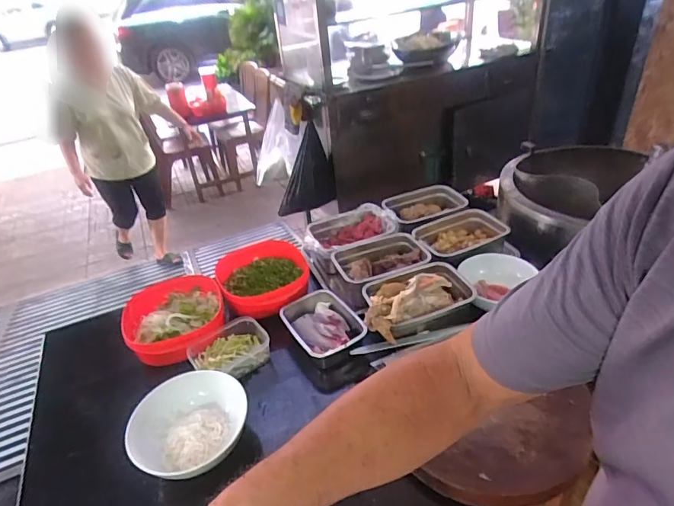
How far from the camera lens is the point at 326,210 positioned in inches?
80.13

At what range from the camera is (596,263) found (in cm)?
28.3

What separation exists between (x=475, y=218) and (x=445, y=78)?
1.166 metres

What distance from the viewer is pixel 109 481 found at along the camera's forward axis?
2.435 ft

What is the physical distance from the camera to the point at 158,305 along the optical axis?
3.268 feet

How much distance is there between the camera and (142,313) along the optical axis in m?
0.977

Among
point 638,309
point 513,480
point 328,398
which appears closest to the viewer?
point 638,309

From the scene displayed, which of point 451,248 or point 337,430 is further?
point 451,248

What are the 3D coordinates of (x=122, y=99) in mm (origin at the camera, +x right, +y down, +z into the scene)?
(-968, -691, 2010)

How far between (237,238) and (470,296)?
2007 millimetres

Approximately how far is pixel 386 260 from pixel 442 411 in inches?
27.00

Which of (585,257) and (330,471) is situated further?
(330,471)

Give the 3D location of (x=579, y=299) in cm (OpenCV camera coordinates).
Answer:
(15.6, 3.0, 29.1)

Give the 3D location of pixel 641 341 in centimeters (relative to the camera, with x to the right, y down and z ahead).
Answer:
(17.1, 5.0, 25.6)

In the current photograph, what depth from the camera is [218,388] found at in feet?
2.595

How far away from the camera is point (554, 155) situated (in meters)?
1.241

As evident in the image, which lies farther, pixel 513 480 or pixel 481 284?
pixel 481 284

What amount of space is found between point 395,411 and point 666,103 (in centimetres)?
140.4

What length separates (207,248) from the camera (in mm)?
2602

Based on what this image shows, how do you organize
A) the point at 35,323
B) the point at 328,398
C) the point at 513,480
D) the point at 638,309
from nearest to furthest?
the point at 638,309
the point at 513,480
the point at 328,398
the point at 35,323

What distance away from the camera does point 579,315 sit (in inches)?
11.48

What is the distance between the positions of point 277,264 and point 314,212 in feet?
3.134

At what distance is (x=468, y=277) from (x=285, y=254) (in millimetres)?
453
